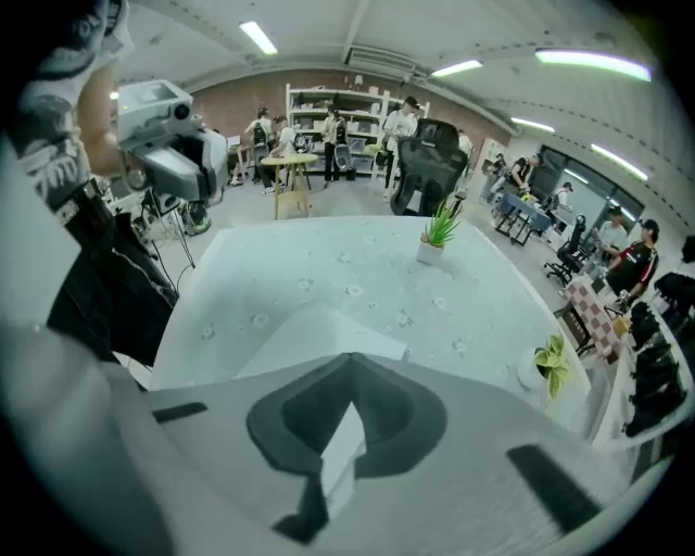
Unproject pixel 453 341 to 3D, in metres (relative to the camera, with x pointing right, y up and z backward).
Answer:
(0.153, -0.103, -0.207)

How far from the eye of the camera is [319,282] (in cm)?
26.7

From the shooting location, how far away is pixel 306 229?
37.9 cm

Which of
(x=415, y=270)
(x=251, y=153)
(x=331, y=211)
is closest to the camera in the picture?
(x=415, y=270)

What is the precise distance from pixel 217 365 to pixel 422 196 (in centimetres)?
142.0

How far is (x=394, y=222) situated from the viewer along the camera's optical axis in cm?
43.8

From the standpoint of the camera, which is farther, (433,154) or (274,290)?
(433,154)

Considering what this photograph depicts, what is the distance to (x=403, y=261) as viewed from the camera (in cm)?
32.3

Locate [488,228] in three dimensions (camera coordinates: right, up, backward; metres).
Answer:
(2.604, 0.820, -2.471)

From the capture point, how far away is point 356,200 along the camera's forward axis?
2.594m

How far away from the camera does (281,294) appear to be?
9.56 inches

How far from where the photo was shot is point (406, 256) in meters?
0.333

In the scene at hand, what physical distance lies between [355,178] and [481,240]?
3.785 m

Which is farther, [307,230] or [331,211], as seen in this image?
[331,211]

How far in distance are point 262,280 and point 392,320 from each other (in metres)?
0.221

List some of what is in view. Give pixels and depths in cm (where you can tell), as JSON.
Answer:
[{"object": "paper", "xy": [316, 332], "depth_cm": 20.7}, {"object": "sheet", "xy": [339, 452]}]

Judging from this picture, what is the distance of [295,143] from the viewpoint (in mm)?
2132

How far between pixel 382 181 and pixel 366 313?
4.124 metres
